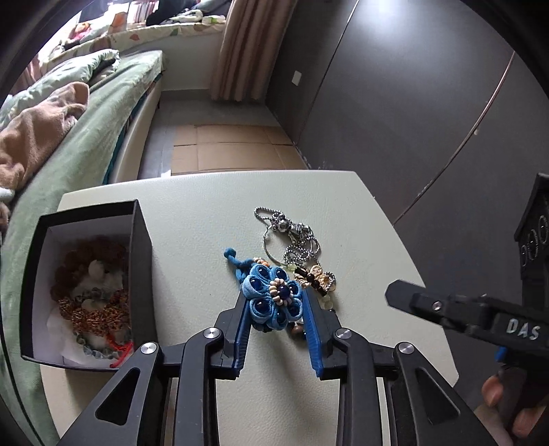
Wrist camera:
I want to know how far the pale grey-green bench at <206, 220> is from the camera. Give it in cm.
The depth is 20.1cm.
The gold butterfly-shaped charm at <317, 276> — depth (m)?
Somewhere near 0.192m.
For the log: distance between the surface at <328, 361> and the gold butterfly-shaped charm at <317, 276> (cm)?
I'd say 12.5cm.
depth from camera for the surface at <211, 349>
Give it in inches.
2.8in or so.
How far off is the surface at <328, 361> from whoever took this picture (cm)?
Roughly 6.9cm from the viewpoint.
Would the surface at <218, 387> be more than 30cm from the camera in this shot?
no
